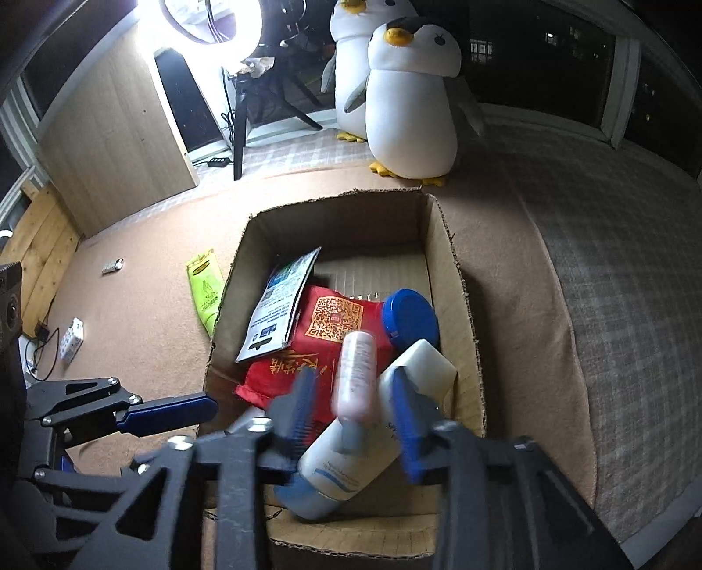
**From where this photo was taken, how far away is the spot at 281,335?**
17.6 centimeters

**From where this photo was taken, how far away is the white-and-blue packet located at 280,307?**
20.0 centimeters

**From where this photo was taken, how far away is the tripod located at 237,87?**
31.6 centimeters

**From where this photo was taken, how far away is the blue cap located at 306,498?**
13.8 centimeters

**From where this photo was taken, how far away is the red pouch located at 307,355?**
17.2 centimeters

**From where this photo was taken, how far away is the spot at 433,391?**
15.3 centimeters

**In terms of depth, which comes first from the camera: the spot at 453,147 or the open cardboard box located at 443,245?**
the open cardboard box located at 443,245

